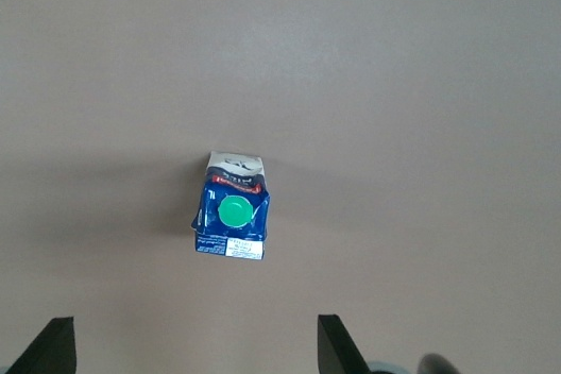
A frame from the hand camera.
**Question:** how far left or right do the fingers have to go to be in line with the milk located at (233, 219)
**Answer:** 23 millimeters right

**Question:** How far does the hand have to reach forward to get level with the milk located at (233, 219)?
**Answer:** ~250 millimeters

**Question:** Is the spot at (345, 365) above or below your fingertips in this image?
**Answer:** below

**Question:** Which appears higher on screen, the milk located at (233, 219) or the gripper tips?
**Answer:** the milk located at (233, 219)

